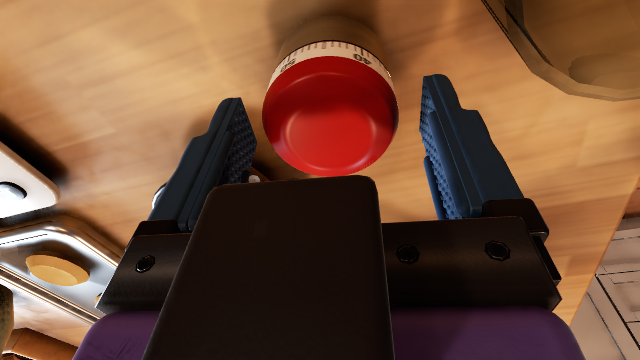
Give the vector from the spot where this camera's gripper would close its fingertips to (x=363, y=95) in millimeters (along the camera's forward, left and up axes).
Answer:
(-27, -11, 1)

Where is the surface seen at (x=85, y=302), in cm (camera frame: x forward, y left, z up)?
(41.2, 30.0, -15.7)

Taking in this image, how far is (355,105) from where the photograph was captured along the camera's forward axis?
129 mm

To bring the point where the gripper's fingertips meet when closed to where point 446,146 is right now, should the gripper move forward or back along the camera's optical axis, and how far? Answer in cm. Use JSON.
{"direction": "back", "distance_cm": 4.9}

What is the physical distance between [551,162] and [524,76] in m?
0.078

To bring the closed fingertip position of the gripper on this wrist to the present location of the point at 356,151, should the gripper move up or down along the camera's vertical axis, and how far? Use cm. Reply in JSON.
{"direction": "down", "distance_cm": 2.0}

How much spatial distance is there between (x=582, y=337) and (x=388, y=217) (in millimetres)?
1536

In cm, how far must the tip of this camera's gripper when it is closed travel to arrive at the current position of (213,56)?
8.0

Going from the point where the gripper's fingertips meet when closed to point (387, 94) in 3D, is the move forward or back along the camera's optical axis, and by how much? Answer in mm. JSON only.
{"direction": "back", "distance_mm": 23}

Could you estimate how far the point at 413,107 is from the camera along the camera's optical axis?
0.198 meters

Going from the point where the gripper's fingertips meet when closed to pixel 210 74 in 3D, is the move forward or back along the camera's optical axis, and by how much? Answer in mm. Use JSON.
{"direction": "forward", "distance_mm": 35}

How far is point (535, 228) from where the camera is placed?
0.077 meters

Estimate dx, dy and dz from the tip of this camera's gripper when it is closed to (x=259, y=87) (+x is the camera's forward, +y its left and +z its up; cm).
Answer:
(3.9, 4.2, 2.3)

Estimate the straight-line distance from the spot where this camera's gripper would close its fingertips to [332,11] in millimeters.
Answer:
53

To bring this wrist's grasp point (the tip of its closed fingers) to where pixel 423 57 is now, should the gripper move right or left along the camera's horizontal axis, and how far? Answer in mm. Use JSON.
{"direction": "right", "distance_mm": 51}

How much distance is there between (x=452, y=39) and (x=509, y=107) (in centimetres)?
6.0

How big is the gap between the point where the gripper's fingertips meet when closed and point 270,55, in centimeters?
5.6

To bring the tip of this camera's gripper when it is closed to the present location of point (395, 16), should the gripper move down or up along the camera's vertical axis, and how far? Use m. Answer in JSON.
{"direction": "up", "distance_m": 0.050}

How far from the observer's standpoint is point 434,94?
12.7 cm

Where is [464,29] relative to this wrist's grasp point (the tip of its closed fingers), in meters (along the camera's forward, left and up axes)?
(0.010, -0.068, 0.045)
